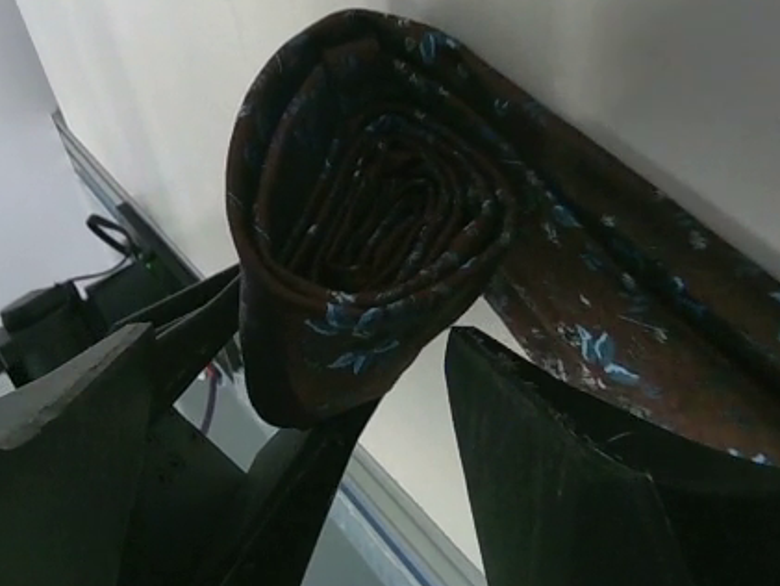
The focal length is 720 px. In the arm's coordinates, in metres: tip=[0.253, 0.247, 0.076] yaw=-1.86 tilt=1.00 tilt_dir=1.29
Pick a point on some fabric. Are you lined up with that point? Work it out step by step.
Fabric: pixel (404, 186)
Where the gripper would land if it went straight down: (534, 188)
Gap right in the picture ≈ -0.009 m
Gap up in the picture ≈ 0.011 m
Picture right, in the arm's axes = (cos(yaw), sin(yaw)) = (cos(-1.86), sin(-1.86)) = (-0.285, -0.958)
Picture up, in the arm's axes = (-sin(yaw), cos(yaw)) = (0.958, -0.285)
Move = gap right * picture right + gap up * picture up = -0.009 * (-0.285, -0.958) + 0.011 * (0.958, -0.285) = (0.013, 0.005) m
New position = tip + move = (0.253, 0.247) + (0.013, 0.005) = (0.266, 0.252) m
Distance to move = sqrt(0.013^2 + 0.005^2) = 0.014 m
Lined up (within 0.02 m)? 0.014 < 0.02, so yes
